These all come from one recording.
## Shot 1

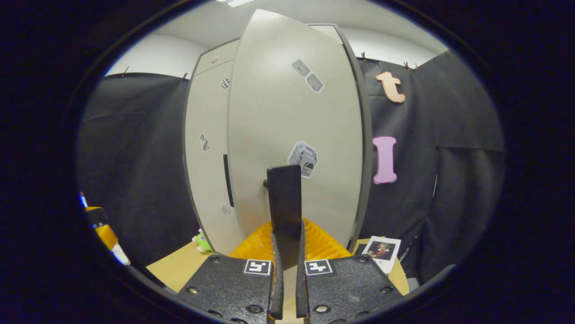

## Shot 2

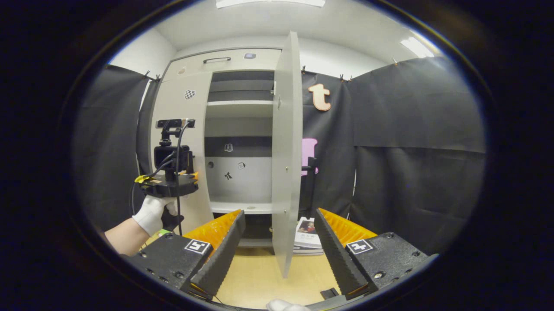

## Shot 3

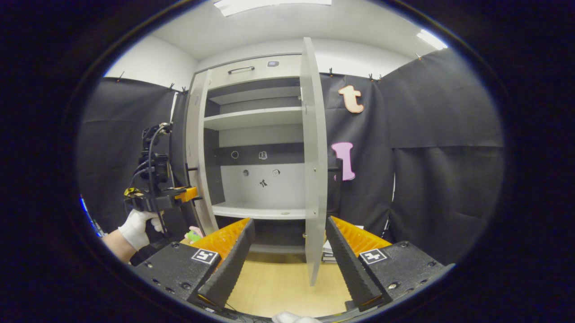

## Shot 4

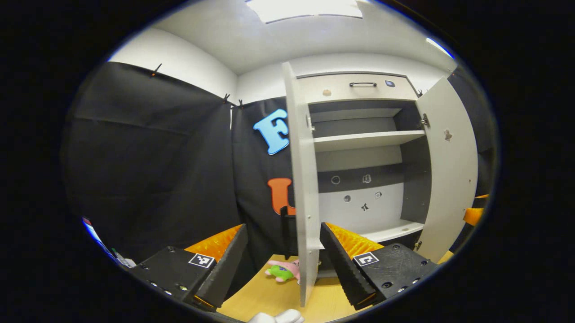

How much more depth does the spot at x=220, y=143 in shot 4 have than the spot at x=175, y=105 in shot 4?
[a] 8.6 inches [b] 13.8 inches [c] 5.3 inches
b
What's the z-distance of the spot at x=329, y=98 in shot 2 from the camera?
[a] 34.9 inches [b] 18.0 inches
b
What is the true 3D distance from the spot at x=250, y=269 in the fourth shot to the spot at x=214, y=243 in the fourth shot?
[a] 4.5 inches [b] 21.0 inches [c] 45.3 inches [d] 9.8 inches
c
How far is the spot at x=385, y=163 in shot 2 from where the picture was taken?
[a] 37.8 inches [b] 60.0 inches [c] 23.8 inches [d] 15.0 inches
d
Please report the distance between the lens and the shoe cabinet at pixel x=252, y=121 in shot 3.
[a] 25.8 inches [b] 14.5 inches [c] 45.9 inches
b
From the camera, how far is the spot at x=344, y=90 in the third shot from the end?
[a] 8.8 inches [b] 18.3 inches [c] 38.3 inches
b
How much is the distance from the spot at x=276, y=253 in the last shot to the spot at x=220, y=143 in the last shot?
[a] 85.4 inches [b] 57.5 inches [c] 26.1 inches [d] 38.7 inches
d
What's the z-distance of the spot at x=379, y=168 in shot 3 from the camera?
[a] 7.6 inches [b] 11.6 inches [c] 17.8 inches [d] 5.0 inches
c
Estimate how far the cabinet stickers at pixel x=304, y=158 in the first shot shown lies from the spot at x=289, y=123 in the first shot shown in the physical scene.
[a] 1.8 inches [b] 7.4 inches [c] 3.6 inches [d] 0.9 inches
a
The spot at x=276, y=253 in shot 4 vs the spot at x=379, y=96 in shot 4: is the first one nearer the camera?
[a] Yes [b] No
b
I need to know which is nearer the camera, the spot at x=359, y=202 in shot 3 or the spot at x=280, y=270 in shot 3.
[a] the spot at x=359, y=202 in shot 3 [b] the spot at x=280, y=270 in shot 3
b
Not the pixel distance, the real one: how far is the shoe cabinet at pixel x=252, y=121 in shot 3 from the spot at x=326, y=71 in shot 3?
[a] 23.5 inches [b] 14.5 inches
b
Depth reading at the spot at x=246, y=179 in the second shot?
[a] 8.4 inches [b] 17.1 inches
b
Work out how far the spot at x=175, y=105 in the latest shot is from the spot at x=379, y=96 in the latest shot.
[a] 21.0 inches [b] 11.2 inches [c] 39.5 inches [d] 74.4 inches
c
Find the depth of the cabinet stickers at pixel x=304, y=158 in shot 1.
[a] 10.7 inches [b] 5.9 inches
b
